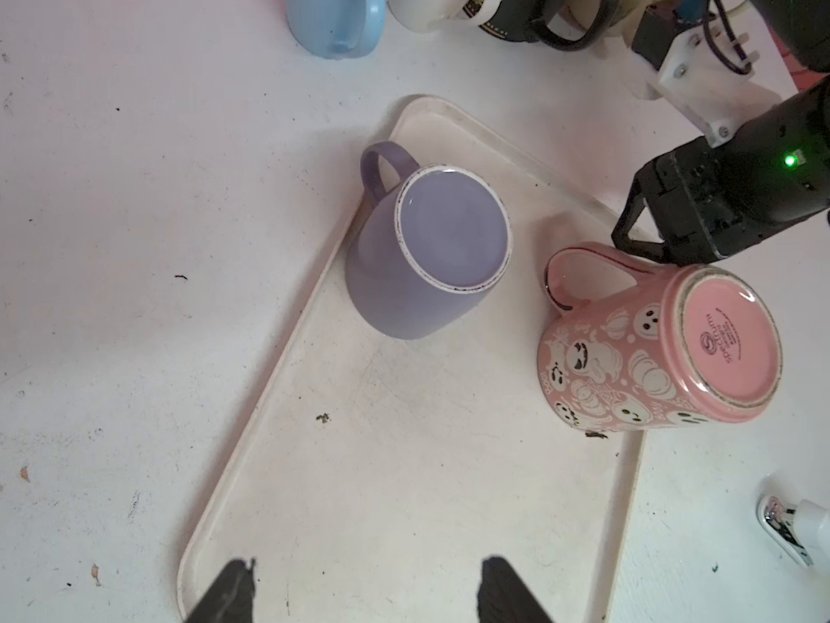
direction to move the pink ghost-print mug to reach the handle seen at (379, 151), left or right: left
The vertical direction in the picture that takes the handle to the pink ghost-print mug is down.
